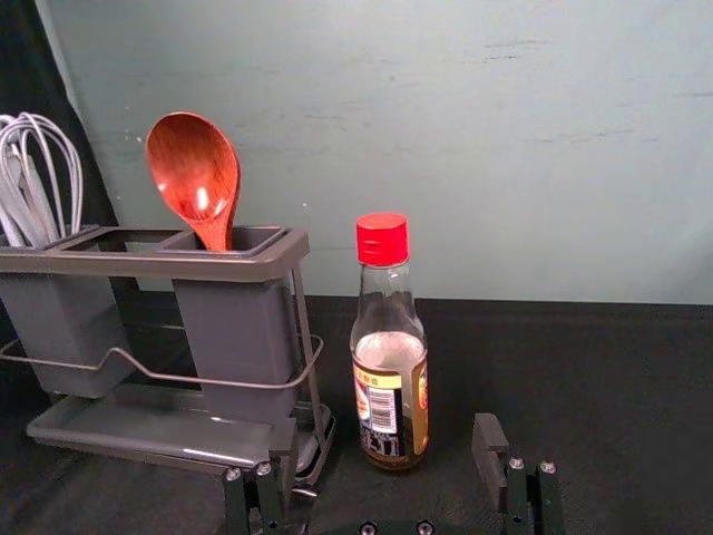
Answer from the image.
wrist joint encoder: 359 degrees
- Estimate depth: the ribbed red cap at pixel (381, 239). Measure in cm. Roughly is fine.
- 23 centimeters
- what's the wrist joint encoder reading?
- 359 degrees
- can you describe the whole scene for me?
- a grey-brown utensil rack sits on a black surface at the left, holding a whisk and a reddish wooden spoon. to its right is a clear glass bottle with a red cap and a label, and behind everything is a plain pale wall. the dark fingers of a gripper poke in at the bottom.
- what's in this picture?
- a utensil holder with a wooden spoon and a whisk in it stands next to a glass bottle on a dark surface, with gripper fingers at the bottom edge.
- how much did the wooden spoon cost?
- can't tell from the photo
